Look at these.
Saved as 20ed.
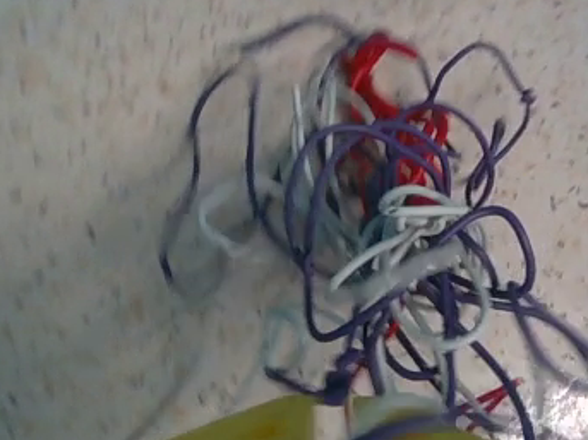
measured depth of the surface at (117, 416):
17.6 cm
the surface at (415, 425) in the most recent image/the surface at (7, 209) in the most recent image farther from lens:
The surface at (7, 209) in the most recent image
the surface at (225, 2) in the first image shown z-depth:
20.7 cm
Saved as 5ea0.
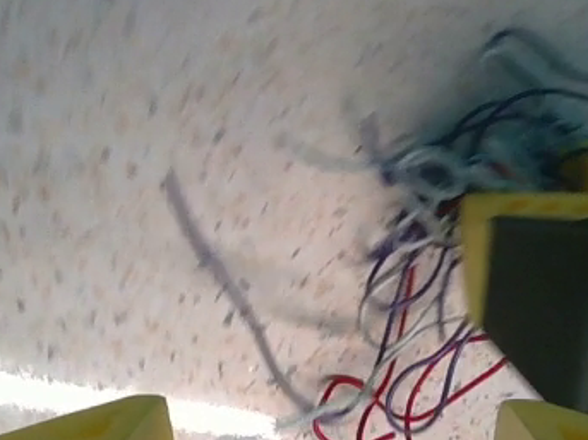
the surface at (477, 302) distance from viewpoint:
17.8 cm
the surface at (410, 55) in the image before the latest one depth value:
21.7 cm
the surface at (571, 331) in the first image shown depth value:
20.8 cm
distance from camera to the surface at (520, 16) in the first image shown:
23.0 cm
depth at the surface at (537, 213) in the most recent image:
16.4 cm
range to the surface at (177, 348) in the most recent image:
19.4 cm
